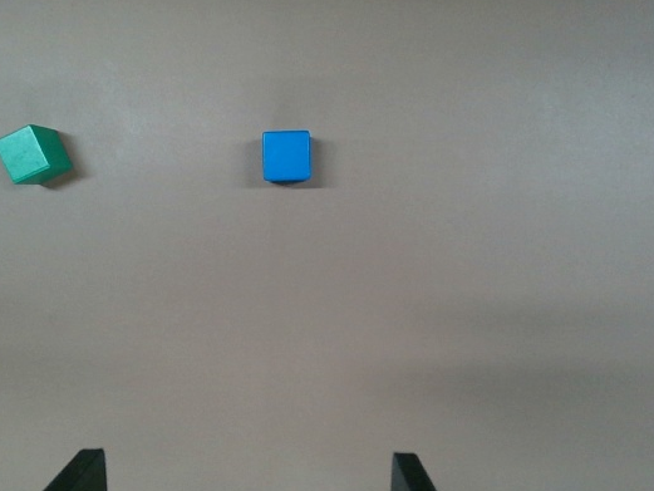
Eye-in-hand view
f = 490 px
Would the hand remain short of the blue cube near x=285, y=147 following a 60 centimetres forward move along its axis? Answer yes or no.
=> No
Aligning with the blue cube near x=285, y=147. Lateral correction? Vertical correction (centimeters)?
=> 1.3 centimetres to the right, then 16.3 centimetres up
